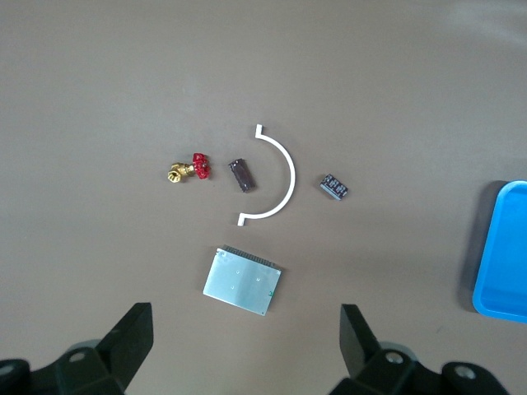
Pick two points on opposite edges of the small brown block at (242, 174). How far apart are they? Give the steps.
Actual size ~ 6.0 cm
Edge pixels: (235, 161), (250, 188)
Apparent size = sqrt((250 - 235)**2 + (188 - 161)**2) = 31 px
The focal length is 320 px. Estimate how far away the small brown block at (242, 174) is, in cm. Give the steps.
Distance from the camera = focal length * actual size / apparent size = 320 * 6.0 / 31 = 61.9 cm
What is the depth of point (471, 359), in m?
0.646
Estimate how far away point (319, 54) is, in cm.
60.1
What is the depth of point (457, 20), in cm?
58.0
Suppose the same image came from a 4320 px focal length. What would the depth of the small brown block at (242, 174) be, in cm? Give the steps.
Distance from the camera = focal length * actual size / apparent size = 4320 * 6.0 / 31 = 836.1 cm
